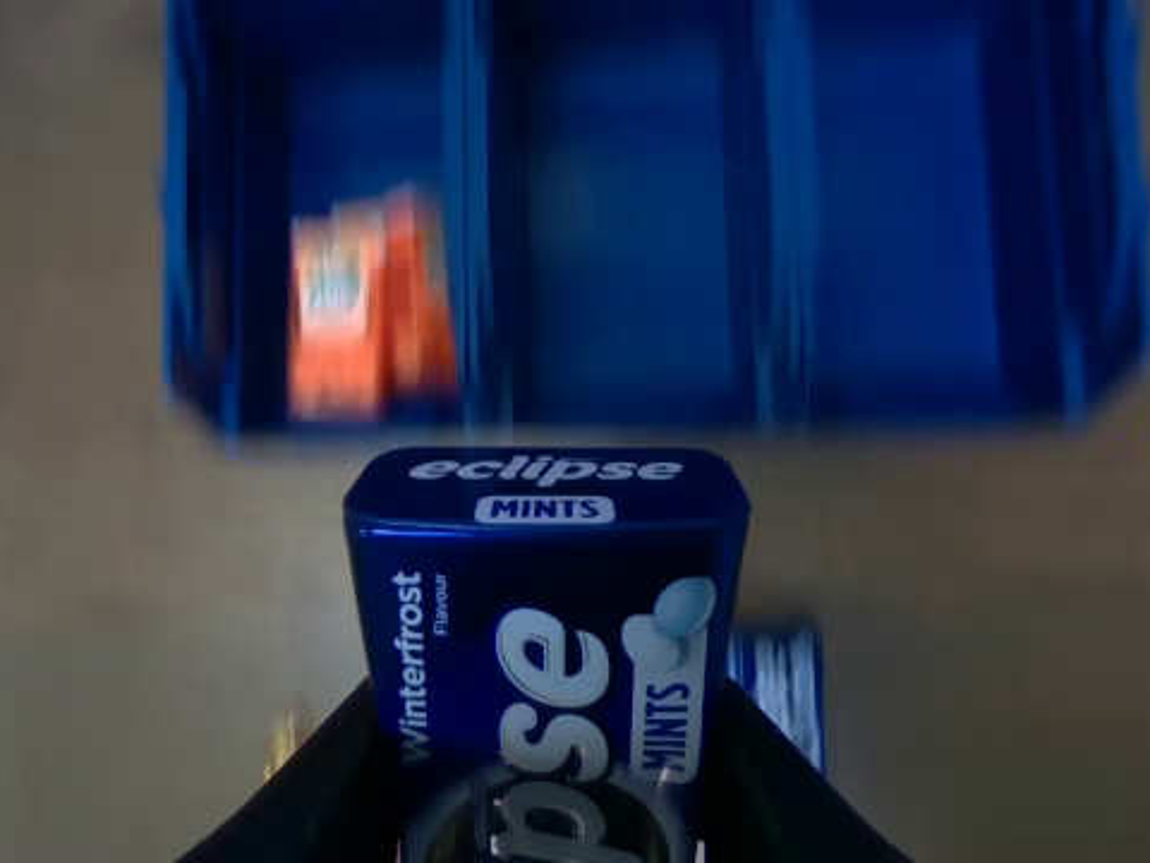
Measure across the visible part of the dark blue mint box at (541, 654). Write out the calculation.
Real size ≈ 3.6 cm
Endpoints: (368, 653), (725, 657)
Size in the image = √((725 − 368)² + (657 − 653)²) = 357 px
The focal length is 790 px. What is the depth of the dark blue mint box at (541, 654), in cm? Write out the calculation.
Depth = focal length × real size / size in the image = 790 × 3.6 / 357 = 8.0 cm
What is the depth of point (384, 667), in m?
0.080
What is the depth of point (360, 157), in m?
0.268
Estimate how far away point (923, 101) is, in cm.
27.0
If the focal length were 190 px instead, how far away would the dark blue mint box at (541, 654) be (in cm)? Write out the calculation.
Depth = focal length × real size / size in the image = 190 × 3.6 / 357 = 1.9 cm
